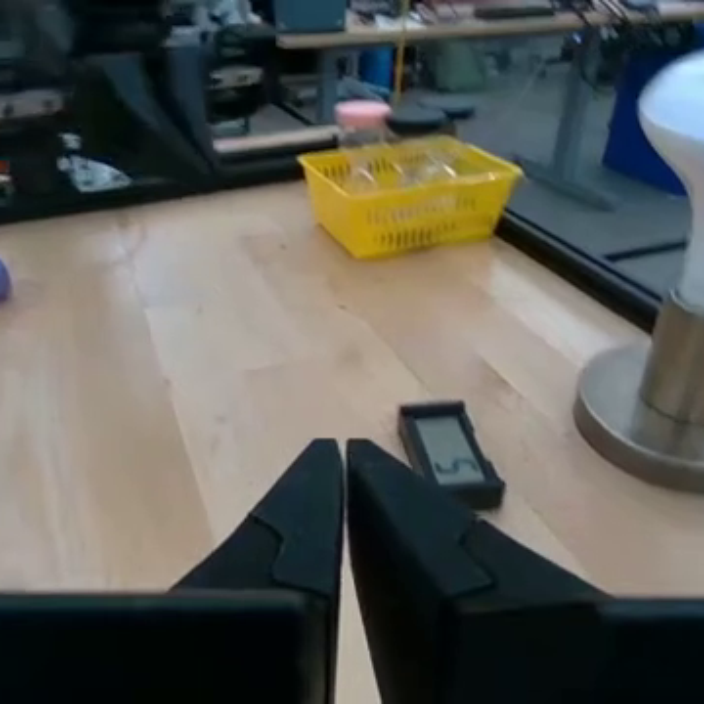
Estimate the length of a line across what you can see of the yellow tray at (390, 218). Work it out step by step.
Physical size ≈ 16.2 cm
Edge pixels: (314, 208), (515, 182)
Size in the image = √((515 - 314)² + (208 - 182)²) = 203 px
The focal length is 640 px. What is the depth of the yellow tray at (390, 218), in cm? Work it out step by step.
Distance from the camera = focal length · physical size / size in the image = 640 · 16.2 / 203 = 51.1 cm
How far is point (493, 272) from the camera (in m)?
0.480
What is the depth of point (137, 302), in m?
0.462
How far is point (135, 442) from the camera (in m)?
0.336
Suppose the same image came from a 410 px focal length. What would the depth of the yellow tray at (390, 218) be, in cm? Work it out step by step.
Distance from the camera = focal length · physical size / size in the image = 410 · 16.2 / 203 = 32.7 cm
